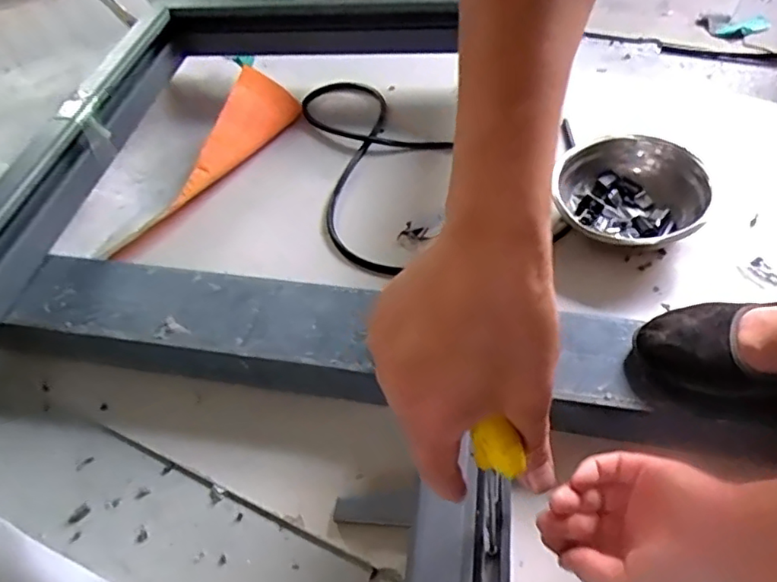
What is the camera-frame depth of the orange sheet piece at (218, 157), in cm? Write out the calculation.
Opposite edges: (251, 64), (106, 259)
Actual span across the view ≈ 33.2 cm
Span in pixels = √((251 − 106)² + (259 − 64)²) = 243 px
Focal length ≈ 580 px
Distance from the camera = focal length × actual span / span in pixels = 580 × 33.2 / 243 = 79.2 cm
